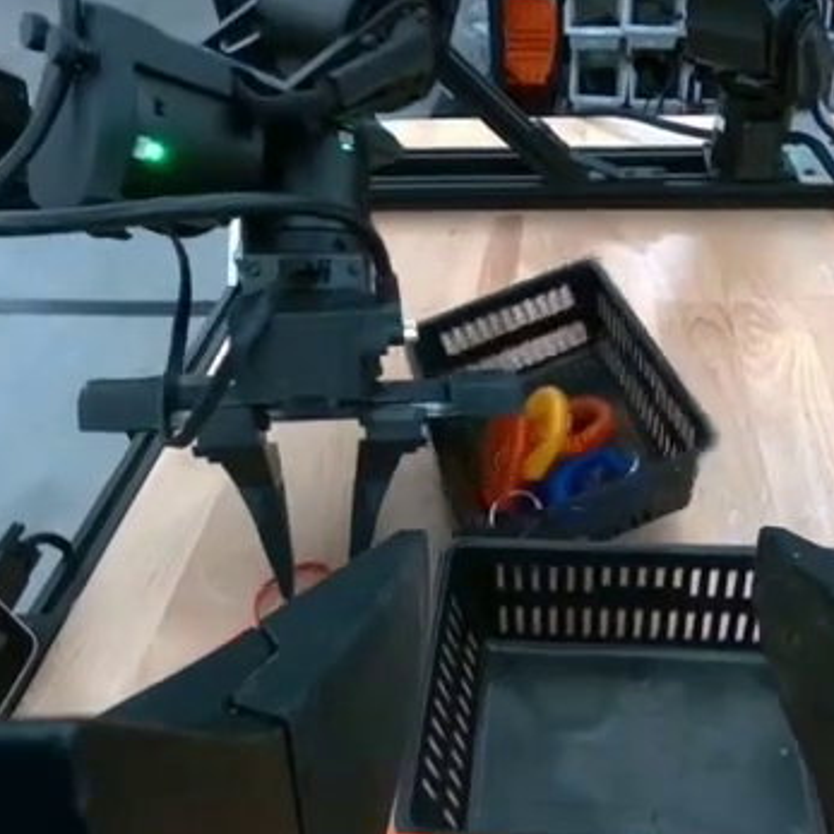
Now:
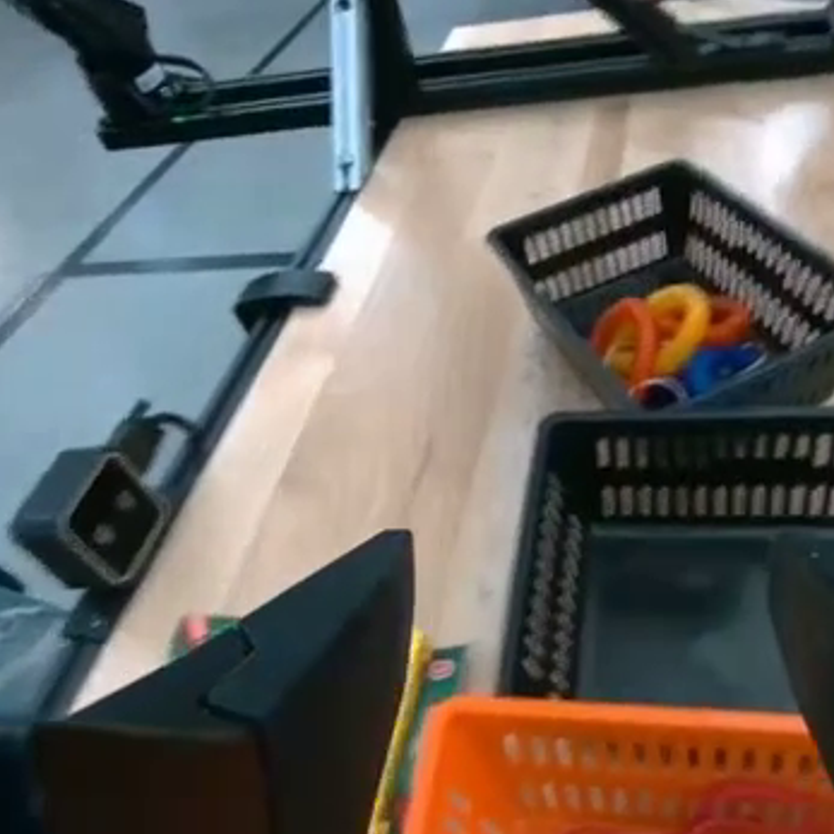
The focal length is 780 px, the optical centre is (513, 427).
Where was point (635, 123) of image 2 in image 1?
[527, 240]
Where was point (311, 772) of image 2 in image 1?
on the gripper
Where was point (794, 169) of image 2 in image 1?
[672, 300]
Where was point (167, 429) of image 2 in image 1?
[42, 549]
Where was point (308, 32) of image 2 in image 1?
hidden
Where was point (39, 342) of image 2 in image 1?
out of view
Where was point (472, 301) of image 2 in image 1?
hidden
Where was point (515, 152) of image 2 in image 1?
[412, 260]
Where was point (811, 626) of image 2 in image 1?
on the gripper
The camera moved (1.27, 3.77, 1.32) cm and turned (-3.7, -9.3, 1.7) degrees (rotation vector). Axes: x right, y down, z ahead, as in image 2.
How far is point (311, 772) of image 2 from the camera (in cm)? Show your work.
In image 1: it moves with the camera, so can't triangulate
Depth by eye: about 6.8 cm
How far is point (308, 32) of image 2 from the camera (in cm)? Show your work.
In image 1: hidden, so can't triangulate
Depth by eye: about 330.1 cm
